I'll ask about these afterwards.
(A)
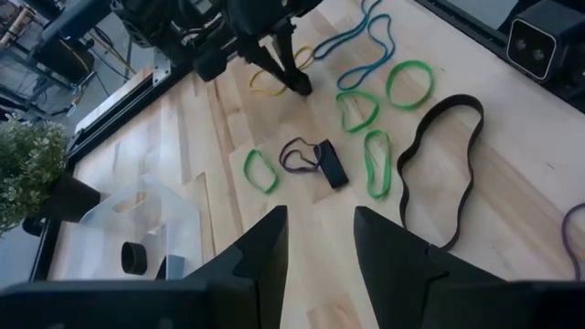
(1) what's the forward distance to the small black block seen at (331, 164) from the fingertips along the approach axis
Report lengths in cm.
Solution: 19.4 centimeters more.
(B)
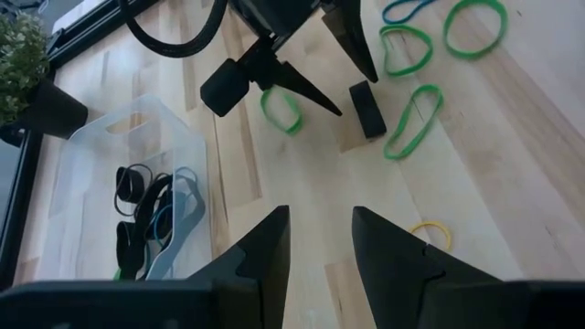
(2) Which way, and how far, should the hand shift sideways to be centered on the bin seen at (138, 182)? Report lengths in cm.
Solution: 20.3 centimeters left, more or less.
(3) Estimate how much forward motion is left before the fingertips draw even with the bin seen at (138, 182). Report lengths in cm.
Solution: 23.5 centimeters along the approach axis.
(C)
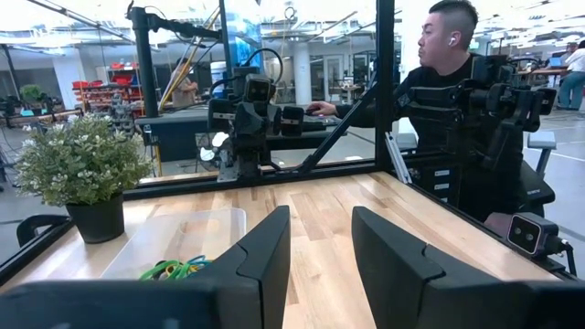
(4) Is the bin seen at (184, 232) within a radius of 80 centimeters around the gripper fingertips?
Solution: Yes.
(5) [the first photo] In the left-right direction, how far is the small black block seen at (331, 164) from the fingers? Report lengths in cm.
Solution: Roughly 2.7 centimeters right for the small black block seen at (331, 164).
